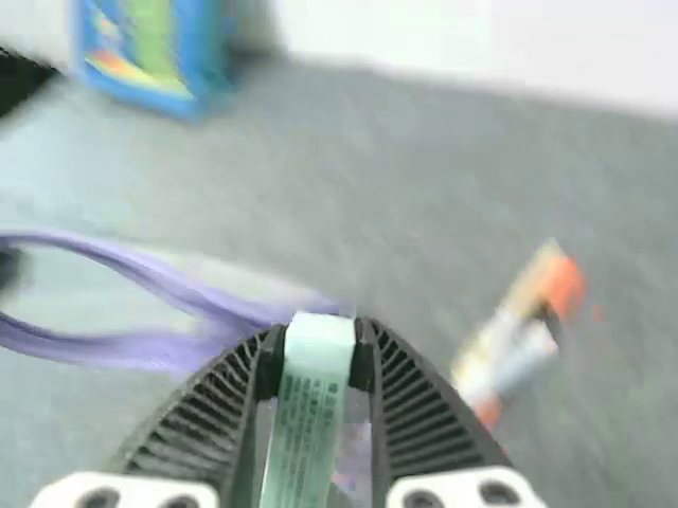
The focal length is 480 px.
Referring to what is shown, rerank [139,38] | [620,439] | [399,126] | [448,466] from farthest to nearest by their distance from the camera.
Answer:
[139,38]
[399,126]
[620,439]
[448,466]

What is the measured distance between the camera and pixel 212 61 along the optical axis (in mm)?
516

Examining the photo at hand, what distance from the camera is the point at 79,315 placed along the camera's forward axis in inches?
15.37

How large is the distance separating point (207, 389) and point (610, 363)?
279 mm

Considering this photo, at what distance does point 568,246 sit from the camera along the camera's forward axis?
35.9 centimetres

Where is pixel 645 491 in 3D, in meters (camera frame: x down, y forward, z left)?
(0.125, 0.252, -0.156)

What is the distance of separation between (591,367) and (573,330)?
2.7 centimetres

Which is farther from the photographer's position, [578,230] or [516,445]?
[578,230]

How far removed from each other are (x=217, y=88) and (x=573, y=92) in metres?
0.37

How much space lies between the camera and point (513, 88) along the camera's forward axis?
0.48 metres

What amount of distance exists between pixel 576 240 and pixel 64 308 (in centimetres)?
41.4

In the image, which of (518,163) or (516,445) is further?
(518,163)

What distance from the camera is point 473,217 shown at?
39.1 cm

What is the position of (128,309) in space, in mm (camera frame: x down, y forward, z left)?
(44, 387, 178)

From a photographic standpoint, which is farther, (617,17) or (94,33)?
(94,33)

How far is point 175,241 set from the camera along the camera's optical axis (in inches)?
16.83

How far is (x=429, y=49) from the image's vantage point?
19.40 inches

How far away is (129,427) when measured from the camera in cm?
32.1

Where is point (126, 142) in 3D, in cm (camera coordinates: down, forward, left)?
(-12.6, 53.8, 25.0)

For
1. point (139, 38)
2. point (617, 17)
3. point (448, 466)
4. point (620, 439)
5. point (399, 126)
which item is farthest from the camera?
point (139, 38)

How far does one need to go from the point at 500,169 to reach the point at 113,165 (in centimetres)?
39.8

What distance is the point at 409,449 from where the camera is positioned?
8.7cm

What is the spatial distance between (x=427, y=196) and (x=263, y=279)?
0.16m
